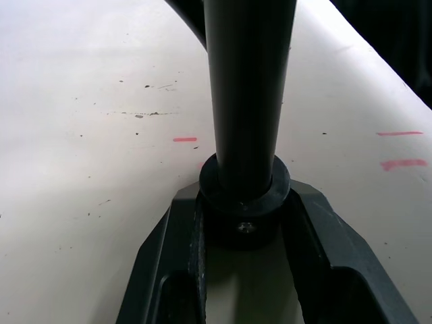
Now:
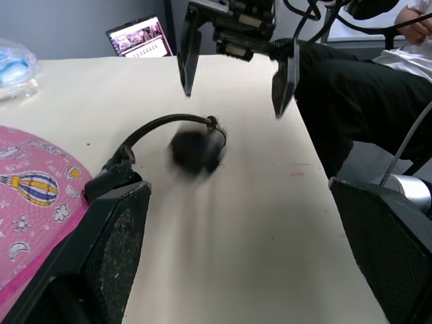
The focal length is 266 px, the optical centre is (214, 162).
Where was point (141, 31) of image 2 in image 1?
out of view
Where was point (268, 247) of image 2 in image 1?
out of view
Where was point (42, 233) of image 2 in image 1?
out of view
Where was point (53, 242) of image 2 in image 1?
out of view
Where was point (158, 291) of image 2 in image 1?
out of view
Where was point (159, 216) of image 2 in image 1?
out of view
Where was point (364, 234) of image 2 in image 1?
on the gripper
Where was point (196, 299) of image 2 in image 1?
out of view
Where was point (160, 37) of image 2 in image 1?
out of view
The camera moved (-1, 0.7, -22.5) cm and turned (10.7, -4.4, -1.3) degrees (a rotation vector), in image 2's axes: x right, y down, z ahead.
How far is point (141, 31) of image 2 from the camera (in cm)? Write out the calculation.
In image 1: out of view, so can't triangulate
Estimated depth: about 102.3 cm
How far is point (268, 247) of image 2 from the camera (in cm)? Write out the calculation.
In image 1: out of view, so can't triangulate
Estimated depth: about 24.7 cm
